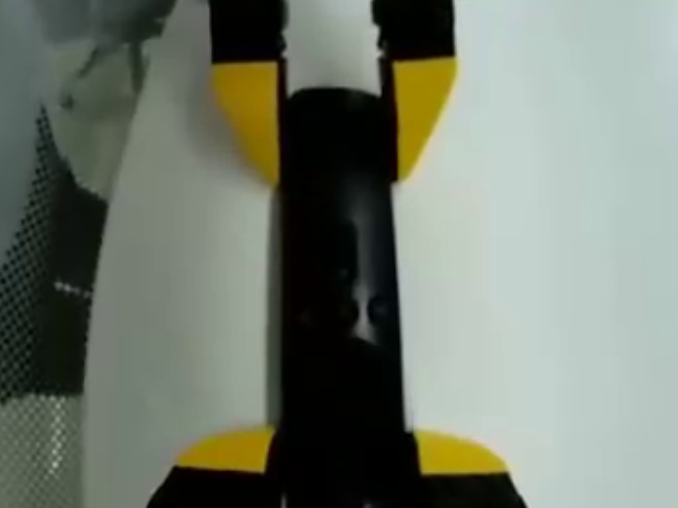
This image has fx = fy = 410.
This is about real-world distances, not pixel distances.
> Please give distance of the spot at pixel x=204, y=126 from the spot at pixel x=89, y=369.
About 10.5 cm apart.
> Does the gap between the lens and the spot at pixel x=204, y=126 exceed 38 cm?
no
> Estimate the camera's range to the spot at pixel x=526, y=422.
The spot at pixel x=526, y=422 sits about 13.0 cm away.
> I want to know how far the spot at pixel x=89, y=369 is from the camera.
It's roughly 12.7 cm from the lens.
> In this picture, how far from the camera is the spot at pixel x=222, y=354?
It's 13.2 cm away.
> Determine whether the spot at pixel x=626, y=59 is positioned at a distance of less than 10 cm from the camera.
no
